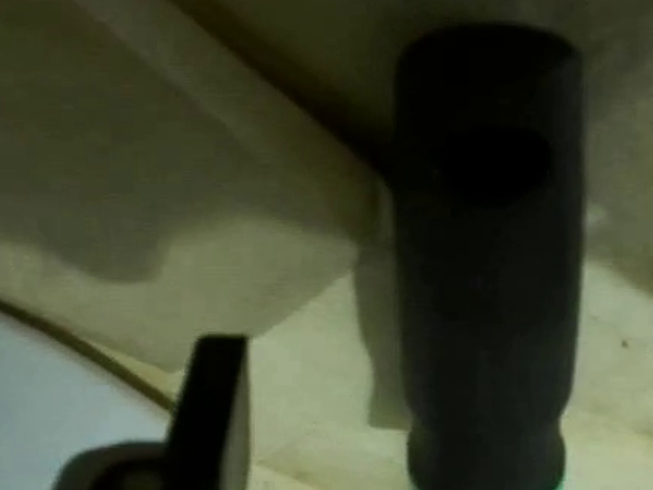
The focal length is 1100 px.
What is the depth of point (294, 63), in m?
0.152
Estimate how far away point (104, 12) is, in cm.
14.1
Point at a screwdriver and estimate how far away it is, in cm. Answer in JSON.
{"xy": [487, 90], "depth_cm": 13.7}
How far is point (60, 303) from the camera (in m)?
0.202
